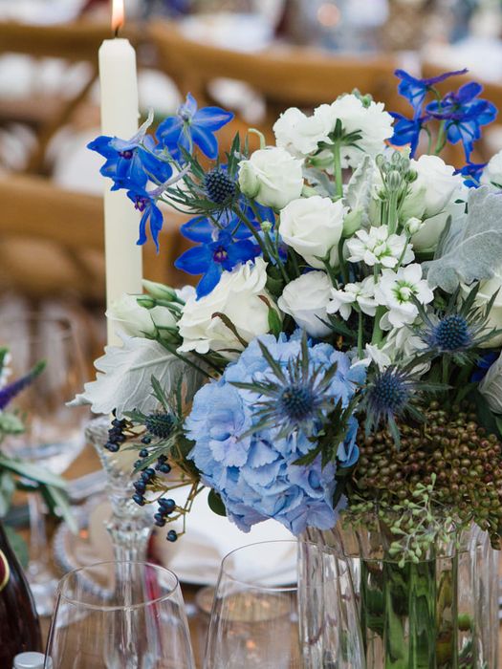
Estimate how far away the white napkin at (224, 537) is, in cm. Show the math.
Edge pixels: (180, 581), (280, 523)
Actual size ~ 7.5 cm
Size in pixels = sqrt((280 - 180)**2 + (581 - 523)**2) = 116 px
Focal length ~ 2500 px
Distance from the camera = focal length * actual size / size in pixels = 2500 * 7.5 / 116 = 161.6 cm
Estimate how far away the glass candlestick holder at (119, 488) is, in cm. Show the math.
Edge pixels: (107, 416), (139, 560)
Actual size ~ 8.9 cm
Size in pixels = sqrt((139 - 107)**2 + (560 - 416)**2) = 148 px
Distance from the camera = focal length * actual size / size in pixels = 2500 * 8.9 / 148 = 150.3 cm
